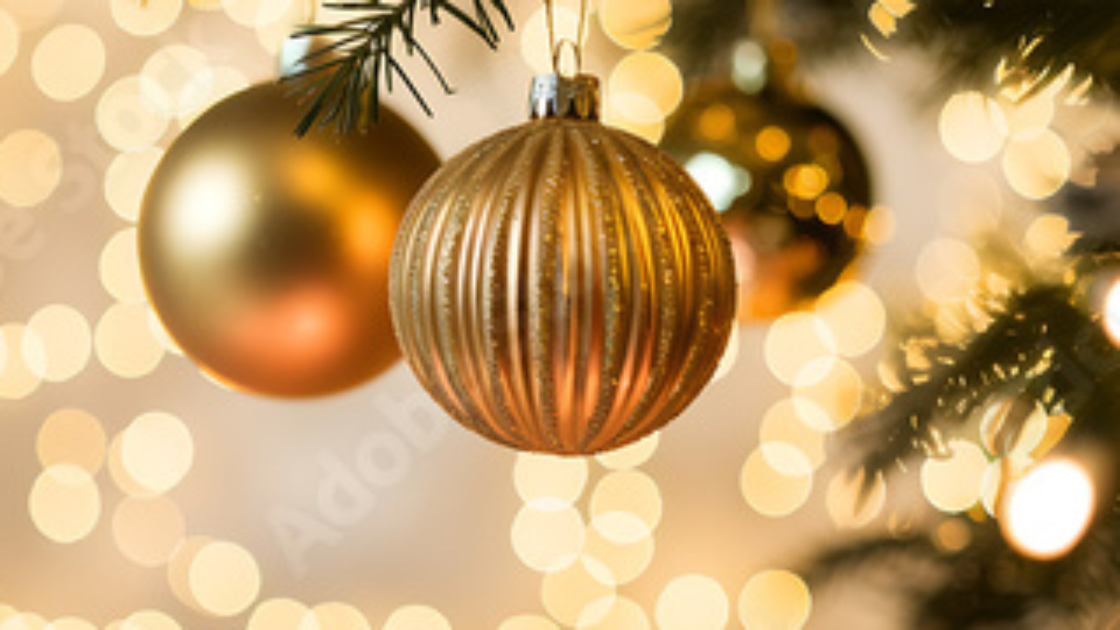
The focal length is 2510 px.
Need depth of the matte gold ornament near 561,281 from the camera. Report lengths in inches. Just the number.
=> 20
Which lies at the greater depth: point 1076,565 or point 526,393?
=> point 1076,565
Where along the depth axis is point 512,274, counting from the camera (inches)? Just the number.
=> 20
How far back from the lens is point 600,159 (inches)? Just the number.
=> 20
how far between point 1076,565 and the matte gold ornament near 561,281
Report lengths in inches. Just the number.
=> 6
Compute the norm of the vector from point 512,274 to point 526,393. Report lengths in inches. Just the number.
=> 1
